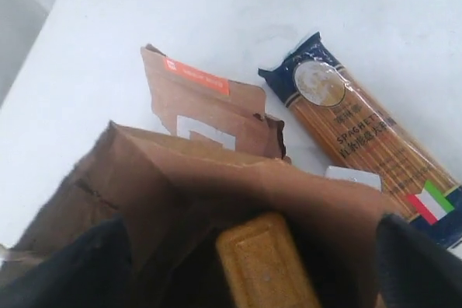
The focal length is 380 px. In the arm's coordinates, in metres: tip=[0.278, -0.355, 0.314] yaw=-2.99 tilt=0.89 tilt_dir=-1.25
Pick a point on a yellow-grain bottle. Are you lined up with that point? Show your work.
Yellow-grain bottle: pixel (268, 278)
Going straight down, the gripper lands at: (296, 301)
Error right in the picture ≈ -0.018 m
Error up in the picture ≈ 0.015 m
Picture right, in the arm's axes = (cos(yaw), sin(yaw)) = (cos(-2.99), sin(-2.99)) = (-0.989, -0.151)
Picture up, in the arm's axes = (-sin(yaw), cos(yaw)) = (0.151, -0.989)
Move = error right × picture right + error up × picture up = -0.018 × (-0.989, -0.151) + 0.015 × (0.151, -0.989) = (0.020, -0.012) m
New position = tip + move = (0.278, -0.355) + (0.020, -0.012) = (0.298, -0.367) m
Length of the move = √(0.020² + (-0.012)²) = 0.023 m
Lined up (within 0.02 m)? 0.023 ≥ 0.02, so no
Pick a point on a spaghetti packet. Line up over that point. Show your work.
Spaghetti packet: pixel (373, 137)
Going straight down, the gripper lands at: (296, 301)
Error right in the picture ≈ 0.082 m
Error up in the picture ≈ 0.179 m
Picture right, in the arm's axes = (cos(yaw), sin(yaw)) = (cos(-2.99), sin(-2.99)) = (-0.989, -0.151)
Picture up, in the arm's axes = (-sin(yaw), cos(yaw)) = (0.151, -0.989)
Move = error right × picture right + error up × picture up = 0.082 × (-0.989, -0.151) + 0.179 × (0.151, -0.989) = (-0.054, -0.189) m
New position = tip + move = (0.278, -0.355) + (-0.054, -0.189) = (0.224, -0.544) m
Length of the move = √((-0.054)² + (-0.189)²) = 0.197 m
Lined up to begin with (within 0.02 m)? 0.197 ≥ 0.02, so no
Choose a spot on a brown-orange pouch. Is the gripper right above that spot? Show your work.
Brown-orange pouch: pixel (210, 113)
Going straight down, the gripper lands at: (296, 301)
Error right in the picture ≈ -0.070 m
Error up in the picture ≈ 0.160 m
Picture right, in the arm's axes = (cos(yaw), sin(yaw)) = (cos(-2.99), sin(-2.99)) = (-0.989, -0.151)
Picture up, in the arm's axes = (-sin(yaw), cos(yaw)) = (0.151, -0.989)
Move = error right × picture right + error up × picture up = -0.070 × (-0.989, -0.151) + 0.160 × (0.151, -0.989) = (0.093, -0.148) m
New position = tip + move = (0.278, -0.355) + (0.093, -0.148) = (0.371, -0.503) m
Length of the move = √(0.093² + (-0.148)²) = 0.175 m
Lined up (within 0.02 m)? 0.175 ≥ 0.02, so no
